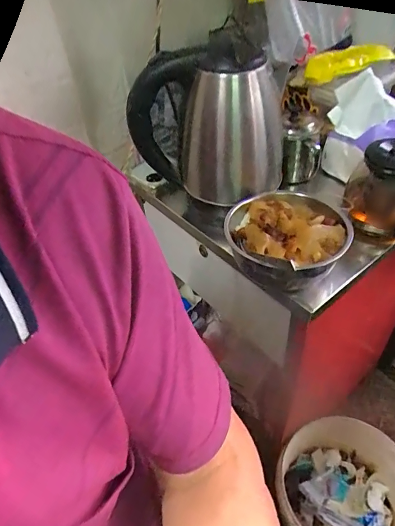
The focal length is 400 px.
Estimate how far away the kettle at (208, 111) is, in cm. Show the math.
Edges: (226, 28), (226, 207)
Real size ≈ 27.3 cm
Size in pixels = 207 - 28 = 179 px
Depth = focal length · real size / size in pixels = 400 · 27.3 / 179 = 61.0 cm
